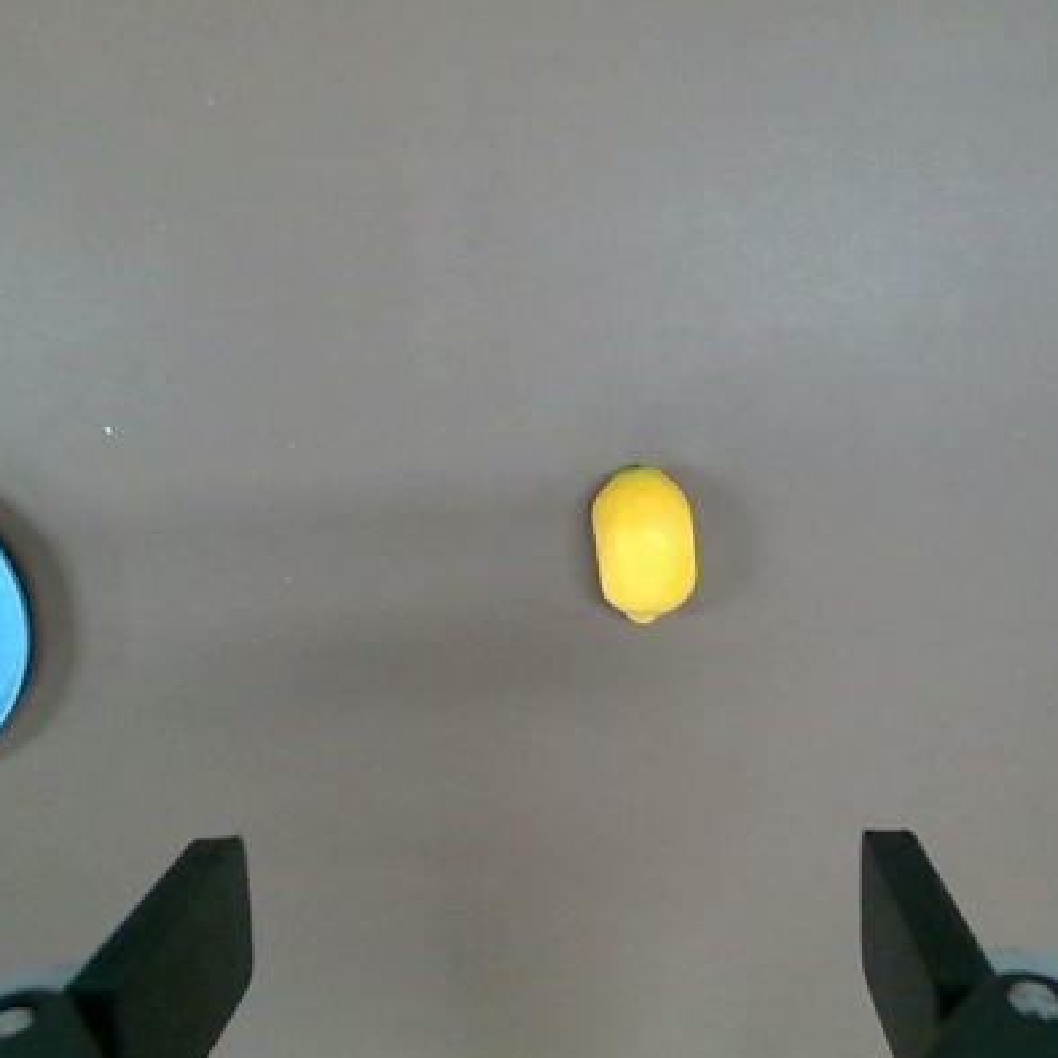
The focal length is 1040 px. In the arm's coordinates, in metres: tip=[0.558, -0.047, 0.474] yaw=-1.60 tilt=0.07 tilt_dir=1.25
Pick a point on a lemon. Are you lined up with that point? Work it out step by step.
Lemon: pixel (645, 524)
Going straight down, the gripper lands at: (650, 511)
Gap right in the image ≈ -0.002 m
Gap up in the image ≈ -0.007 m
Image right, in the arm's axes = (cos(yaw), sin(yaw)) = (cos(-1.60), sin(-1.60)) = (-0.029, -1.000)
Image up, in the arm's axes = (-sin(yaw), cos(yaw)) = (1.000, -0.029)
Move = gap right × image right + gap up × image up = -0.002 × (-0.029, -1.000) + (-0.007) × (1.000, -0.029) = (-0.007, 0.002) m
Target = tip + move = (0.558, -0.047) + (-0.007, 0.002) = (0.551, -0.045) m
Distance to move = √((-0.007)² + 0.002²) = 0.007 m
Lined up (within 0.02 m)? 0.007 < 0.02, so yes
